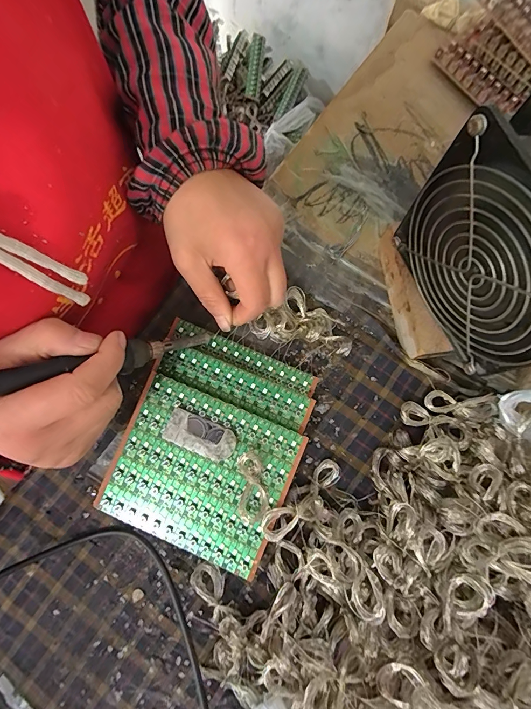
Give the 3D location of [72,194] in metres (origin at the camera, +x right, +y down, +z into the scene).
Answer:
(-0.105, -0.087, 0.192)

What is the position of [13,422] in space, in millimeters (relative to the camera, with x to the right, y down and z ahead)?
(-130, 35, 182)

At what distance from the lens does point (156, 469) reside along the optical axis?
10.21 inches

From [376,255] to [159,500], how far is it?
0.874 feet

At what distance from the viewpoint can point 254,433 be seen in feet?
0.845

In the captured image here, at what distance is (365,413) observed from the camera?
11.26 inches

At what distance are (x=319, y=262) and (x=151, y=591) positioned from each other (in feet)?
0.962

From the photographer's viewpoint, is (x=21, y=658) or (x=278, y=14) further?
(x=278, y=14)

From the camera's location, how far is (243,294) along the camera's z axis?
24.4 cm

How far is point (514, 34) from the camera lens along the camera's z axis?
292 millimetres

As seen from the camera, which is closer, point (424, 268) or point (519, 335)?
point (519, 335)

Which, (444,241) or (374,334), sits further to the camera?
(374,334)

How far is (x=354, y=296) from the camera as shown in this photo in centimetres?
30.0

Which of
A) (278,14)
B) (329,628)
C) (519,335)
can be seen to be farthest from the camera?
(278,14)

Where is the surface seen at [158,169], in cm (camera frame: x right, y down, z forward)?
(-6.7, -11.7, 22.1)

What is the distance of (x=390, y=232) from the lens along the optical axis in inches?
11.05

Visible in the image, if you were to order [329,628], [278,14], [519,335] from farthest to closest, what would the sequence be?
[278,14], [329,628], [519,335]

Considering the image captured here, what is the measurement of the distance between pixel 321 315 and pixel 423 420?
0.113 metres

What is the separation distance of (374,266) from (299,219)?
7.9 centimetres

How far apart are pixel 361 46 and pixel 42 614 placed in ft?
2.570

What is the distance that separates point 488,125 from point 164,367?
0.242 metres

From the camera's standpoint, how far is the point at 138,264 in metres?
0.320

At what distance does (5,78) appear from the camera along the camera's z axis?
15.6 cm
